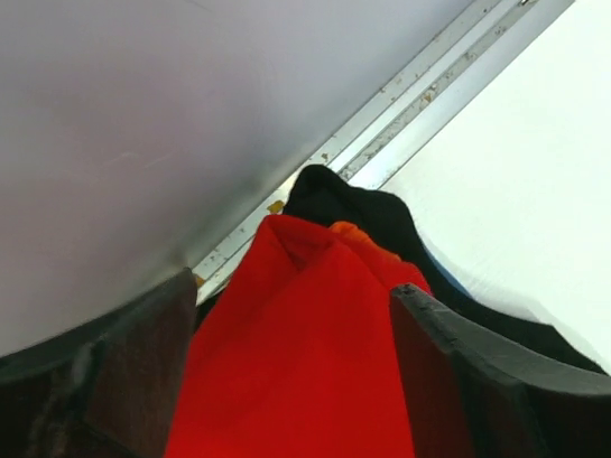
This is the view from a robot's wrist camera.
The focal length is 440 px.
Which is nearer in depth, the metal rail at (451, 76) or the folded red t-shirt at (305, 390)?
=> It's the folded red t-shirt.
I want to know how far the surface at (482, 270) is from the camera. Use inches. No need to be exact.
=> I'd estimate 12in.
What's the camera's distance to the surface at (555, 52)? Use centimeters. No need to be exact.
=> It's roughly 30cm from the lens.
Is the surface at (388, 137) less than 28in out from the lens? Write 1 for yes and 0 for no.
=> 1
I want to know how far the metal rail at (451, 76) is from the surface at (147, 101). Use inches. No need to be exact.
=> About 10in.
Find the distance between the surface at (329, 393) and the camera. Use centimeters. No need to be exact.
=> Roughly 22cm from the viewpoint.
